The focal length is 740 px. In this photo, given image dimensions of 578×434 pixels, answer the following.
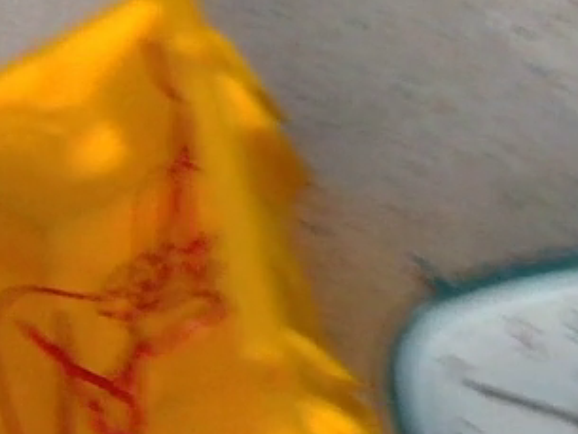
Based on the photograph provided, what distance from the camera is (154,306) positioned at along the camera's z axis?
25.9cm

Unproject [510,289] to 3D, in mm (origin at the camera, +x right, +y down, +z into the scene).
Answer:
(48, 16, 166)

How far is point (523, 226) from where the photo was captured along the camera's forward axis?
0.734 ft

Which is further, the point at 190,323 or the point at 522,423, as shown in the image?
the point at 190,323

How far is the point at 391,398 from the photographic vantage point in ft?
0.54

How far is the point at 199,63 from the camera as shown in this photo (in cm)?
19.5

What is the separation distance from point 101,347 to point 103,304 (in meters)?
0.02

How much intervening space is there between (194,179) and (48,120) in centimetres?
5.7

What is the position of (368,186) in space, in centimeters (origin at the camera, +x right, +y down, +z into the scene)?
(2.6, -1.0, 24.9)

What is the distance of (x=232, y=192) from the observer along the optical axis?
0.572ft

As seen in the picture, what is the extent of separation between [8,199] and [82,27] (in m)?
0.08

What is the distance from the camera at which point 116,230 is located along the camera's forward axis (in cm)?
27.6

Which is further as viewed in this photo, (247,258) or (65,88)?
(65,88)

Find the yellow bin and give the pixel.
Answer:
(258, 179)

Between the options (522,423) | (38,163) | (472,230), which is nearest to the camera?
(522,423)

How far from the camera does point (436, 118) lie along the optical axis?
249 millimetres

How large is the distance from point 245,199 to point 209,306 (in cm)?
8.7

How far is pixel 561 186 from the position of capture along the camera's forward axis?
0.22 m
